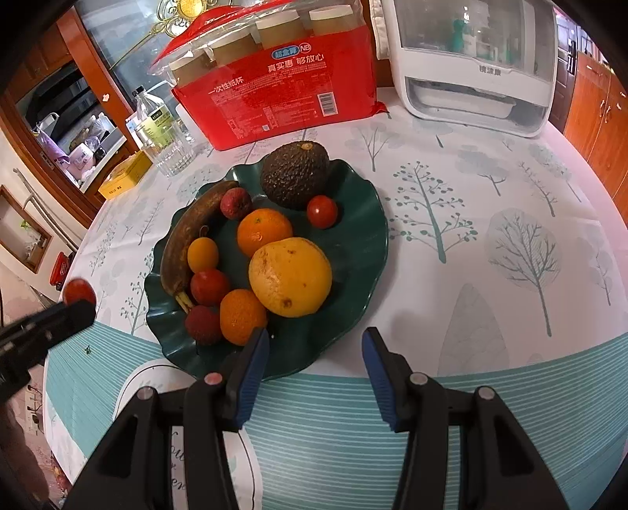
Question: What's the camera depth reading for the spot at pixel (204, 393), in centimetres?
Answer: Roughly 6.7 centimeters.

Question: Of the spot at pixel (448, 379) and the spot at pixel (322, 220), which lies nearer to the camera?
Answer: Closer: the spot at pixel (448, 379)

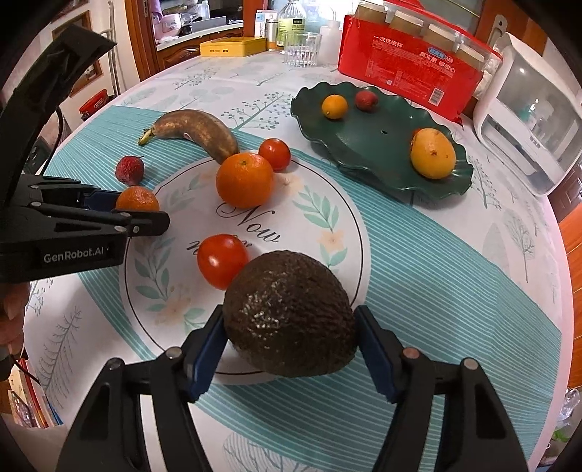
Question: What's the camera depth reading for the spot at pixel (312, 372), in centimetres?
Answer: Roughly 9.2 centimeters.

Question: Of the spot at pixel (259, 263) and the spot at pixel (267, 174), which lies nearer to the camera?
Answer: Closer: the spot at pixel (259, 263)

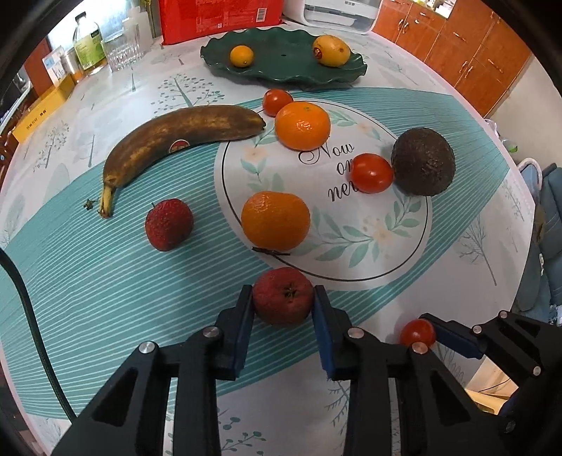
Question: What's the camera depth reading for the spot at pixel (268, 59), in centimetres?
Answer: Roughly 22.9 centimeters.

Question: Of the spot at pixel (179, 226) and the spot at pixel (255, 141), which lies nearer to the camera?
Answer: Closer: the spot at pixel (179, 226)

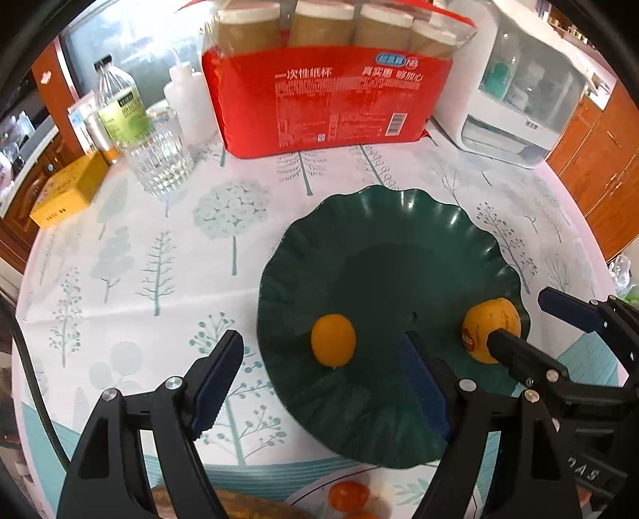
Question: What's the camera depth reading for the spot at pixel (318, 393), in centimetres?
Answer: Roughly 15.4 centimeters.

